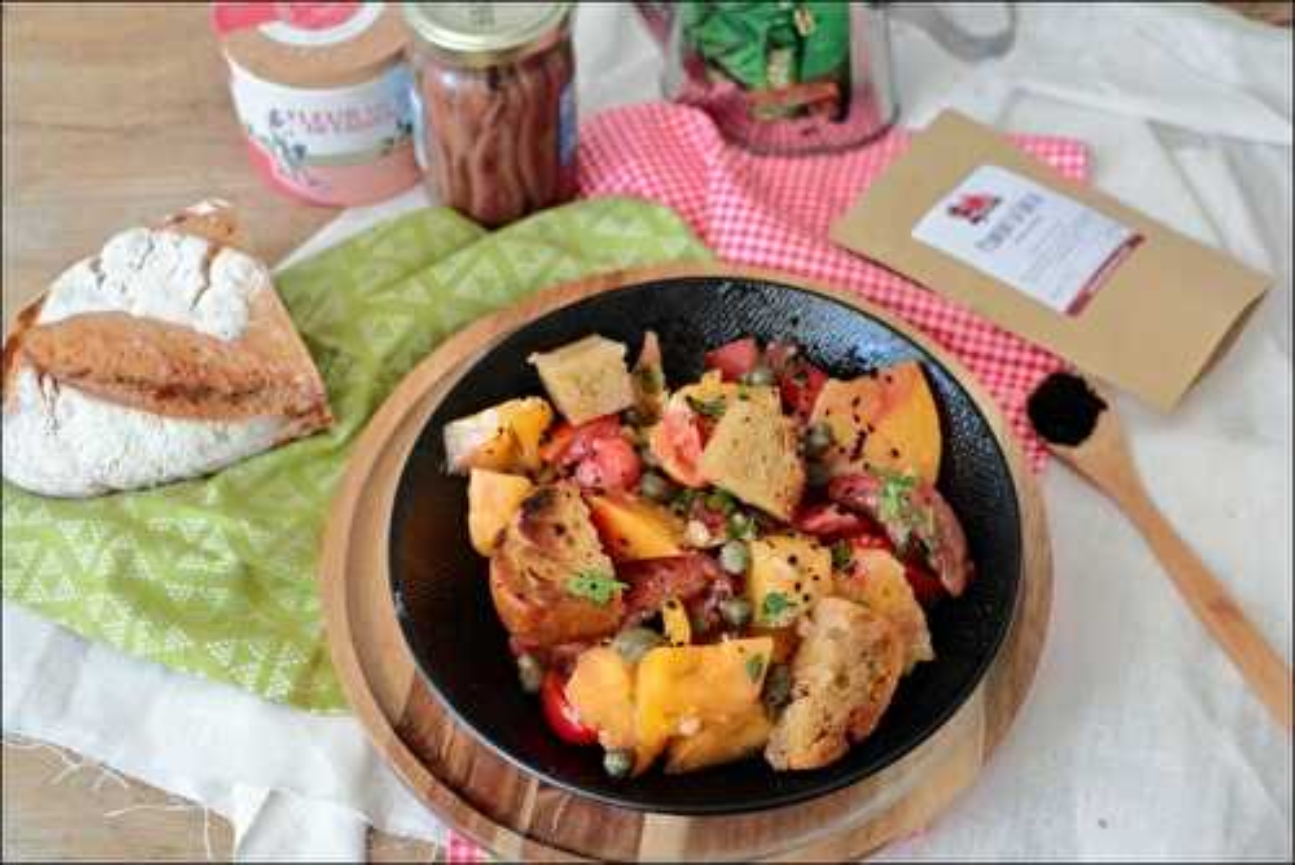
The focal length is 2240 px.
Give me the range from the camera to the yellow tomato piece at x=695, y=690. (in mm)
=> about 797 mm
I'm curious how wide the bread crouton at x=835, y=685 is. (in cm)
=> about 3.7 cm
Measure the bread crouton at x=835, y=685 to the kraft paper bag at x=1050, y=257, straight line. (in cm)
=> about 29.6 cm
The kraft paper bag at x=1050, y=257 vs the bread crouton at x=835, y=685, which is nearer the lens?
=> the bread crouton
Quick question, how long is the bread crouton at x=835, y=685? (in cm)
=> about 6.2 cm
